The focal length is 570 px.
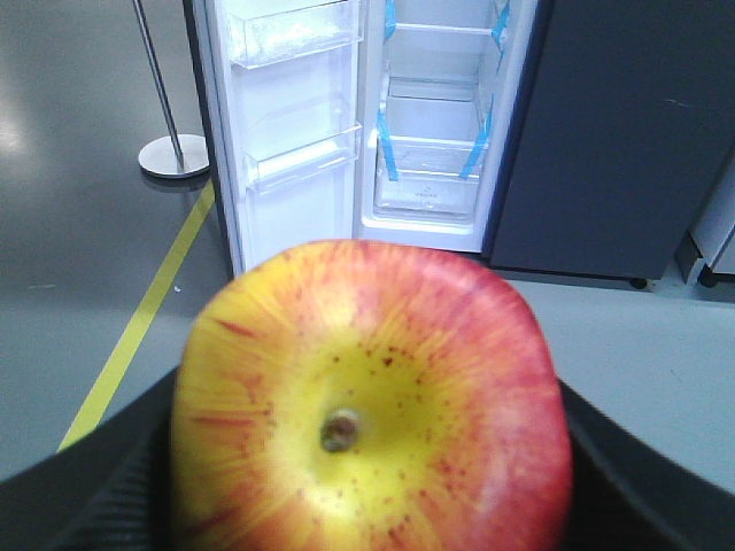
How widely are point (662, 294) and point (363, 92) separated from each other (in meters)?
1.025

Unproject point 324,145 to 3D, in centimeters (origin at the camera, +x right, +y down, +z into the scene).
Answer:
(-9.6, -26.6, 132.2)

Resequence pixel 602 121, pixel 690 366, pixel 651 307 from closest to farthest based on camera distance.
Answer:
1. pixel 602 121
2. pixel 690 366
3. pixel 651 307

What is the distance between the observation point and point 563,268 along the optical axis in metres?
1.610

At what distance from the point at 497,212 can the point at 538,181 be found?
0.490 feet

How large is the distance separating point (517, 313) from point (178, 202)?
1.922 meters

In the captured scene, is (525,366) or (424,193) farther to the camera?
(424,193)

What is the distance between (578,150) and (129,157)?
1.565 m

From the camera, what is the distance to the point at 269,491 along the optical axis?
0.261ft

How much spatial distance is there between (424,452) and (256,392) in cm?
2.6

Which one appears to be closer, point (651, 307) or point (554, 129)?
point (554, 129)

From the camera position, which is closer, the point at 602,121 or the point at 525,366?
the point at 525,366

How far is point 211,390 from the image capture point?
0.280ft

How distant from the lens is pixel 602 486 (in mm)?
77

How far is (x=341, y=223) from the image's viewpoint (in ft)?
5.078

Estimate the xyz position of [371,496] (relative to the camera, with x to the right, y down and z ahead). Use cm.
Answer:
(0.1, 3.4, 8.1)

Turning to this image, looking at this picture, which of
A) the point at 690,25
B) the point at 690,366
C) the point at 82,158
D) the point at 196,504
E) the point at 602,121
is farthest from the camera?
the point at 82,158

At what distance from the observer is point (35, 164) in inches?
80.68

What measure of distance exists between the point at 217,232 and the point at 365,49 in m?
0.800

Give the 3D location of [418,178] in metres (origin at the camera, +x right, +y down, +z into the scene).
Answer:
(0.150, -0.228, 1.607)

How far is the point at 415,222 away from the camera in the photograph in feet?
5.569

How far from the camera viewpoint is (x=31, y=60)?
2754mm

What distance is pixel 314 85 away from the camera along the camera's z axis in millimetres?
1222
